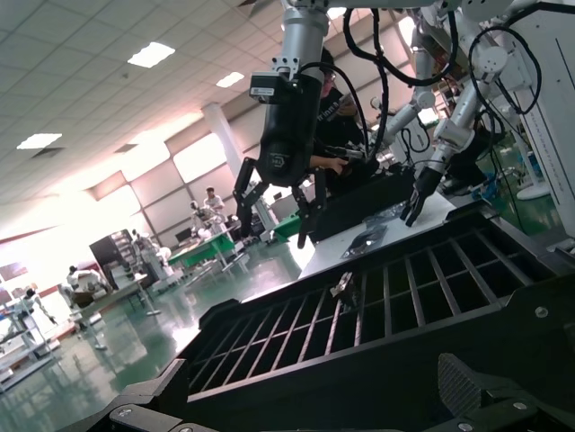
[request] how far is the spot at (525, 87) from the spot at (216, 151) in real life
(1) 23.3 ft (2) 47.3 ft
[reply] 1
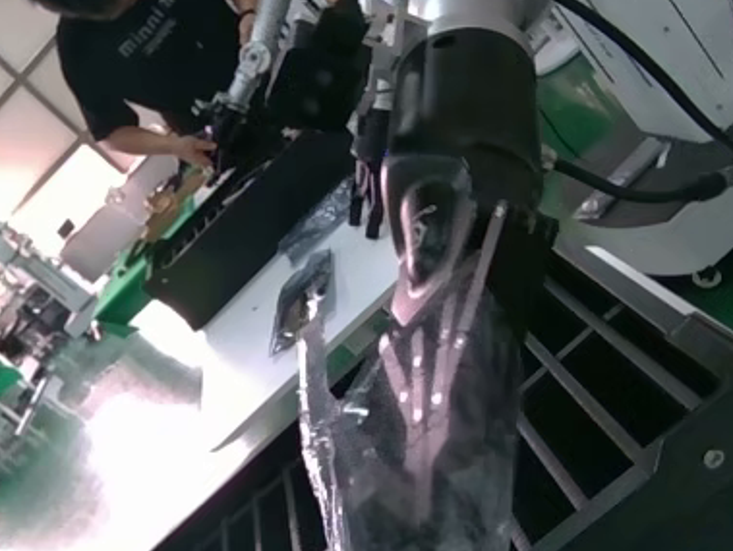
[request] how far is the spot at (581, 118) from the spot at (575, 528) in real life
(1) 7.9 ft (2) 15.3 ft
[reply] 1
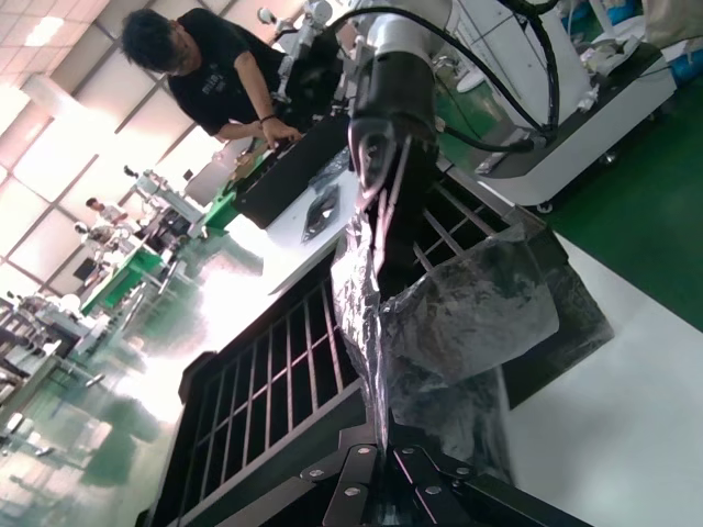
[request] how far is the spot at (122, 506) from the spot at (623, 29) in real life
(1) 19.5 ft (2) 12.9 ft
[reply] 2
